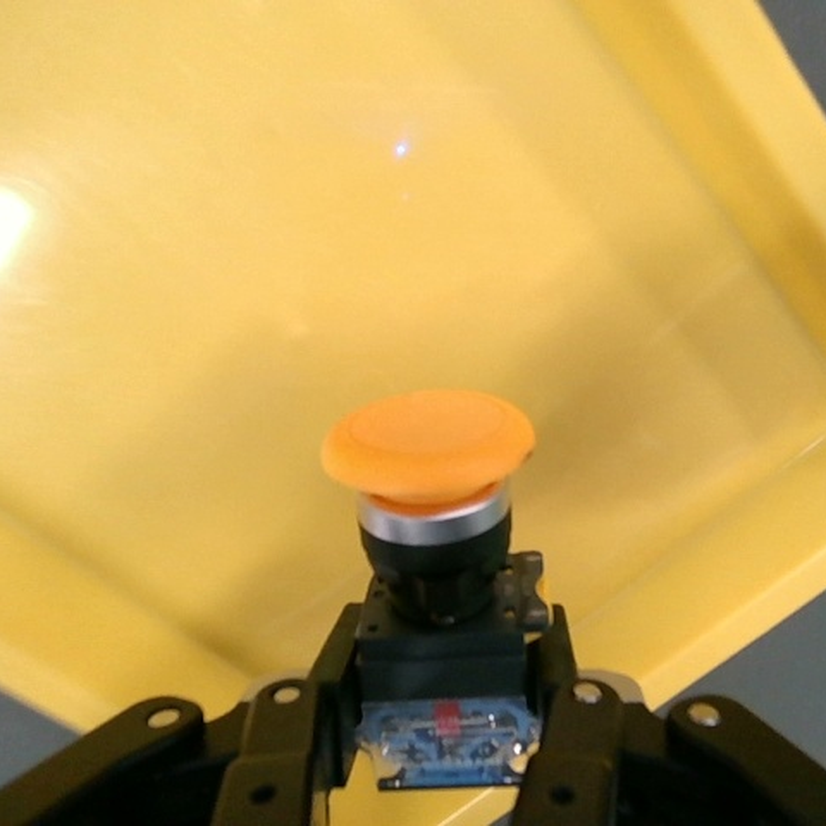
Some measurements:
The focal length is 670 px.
Which side of the image would the orange-capped button move toward on its way to the yellow tray located at 224,224, the left or the right?
left
Compared with the yellow tray located at 224,224, is the orange-capped button down or up in the picture?
down
Is the gripper opening of 7 centimetres too narrow to fit around the orange-capped button? Answer yes or no.
no
